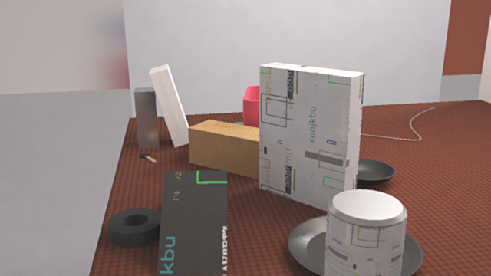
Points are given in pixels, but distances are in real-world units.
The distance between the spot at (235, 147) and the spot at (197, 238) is 25.9 centimeters.
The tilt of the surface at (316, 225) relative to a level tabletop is 25 deg.
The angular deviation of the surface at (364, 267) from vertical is 0 deg.
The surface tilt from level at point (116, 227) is 1 deg.
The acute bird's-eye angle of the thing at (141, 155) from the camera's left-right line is 44 deg.
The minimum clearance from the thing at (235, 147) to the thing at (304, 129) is 1.9 centimeters.
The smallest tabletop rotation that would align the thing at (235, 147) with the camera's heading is 57 deg.
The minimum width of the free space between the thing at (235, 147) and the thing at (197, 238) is 17.3 centimeters.
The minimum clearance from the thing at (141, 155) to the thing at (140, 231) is 21.6 centimeters.
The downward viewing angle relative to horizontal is 18 deg.
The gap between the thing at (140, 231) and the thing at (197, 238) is 0.7 centimeters.
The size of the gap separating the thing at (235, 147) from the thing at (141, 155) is 6.2 centimeters.
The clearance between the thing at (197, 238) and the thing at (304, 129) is 13.0 centimeters.
